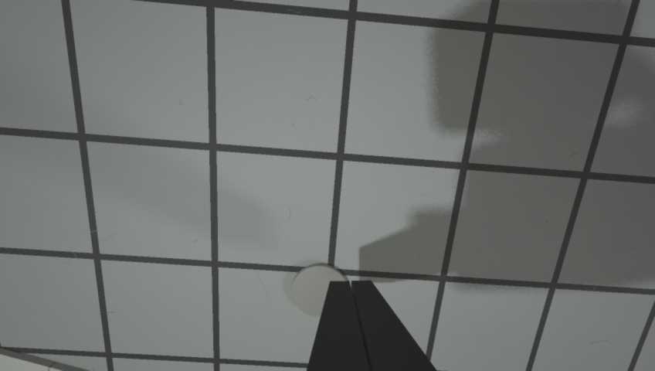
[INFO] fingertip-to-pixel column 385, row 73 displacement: right 1 cm, then up 8 cm, then forward 2 cm
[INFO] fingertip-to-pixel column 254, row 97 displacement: left 4 cm, then up 7 cm, then forward 2 cm
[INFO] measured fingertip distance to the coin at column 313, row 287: 2 cm
